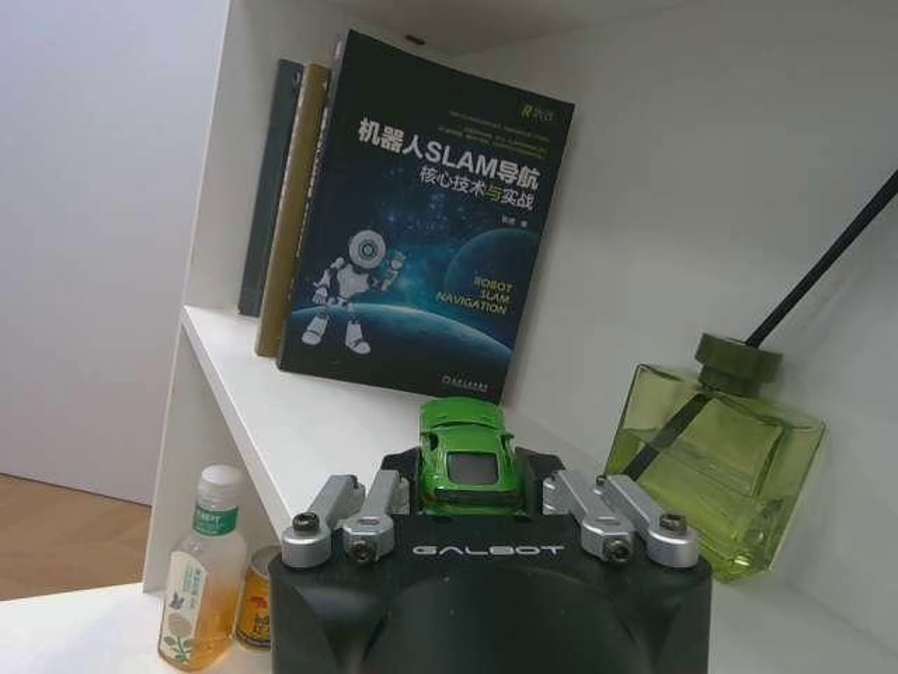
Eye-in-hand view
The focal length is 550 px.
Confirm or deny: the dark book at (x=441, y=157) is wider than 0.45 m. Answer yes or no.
no
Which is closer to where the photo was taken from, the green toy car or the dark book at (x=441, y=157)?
the green toy car
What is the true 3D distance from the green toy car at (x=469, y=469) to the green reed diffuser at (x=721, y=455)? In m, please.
approximately 0.16 m
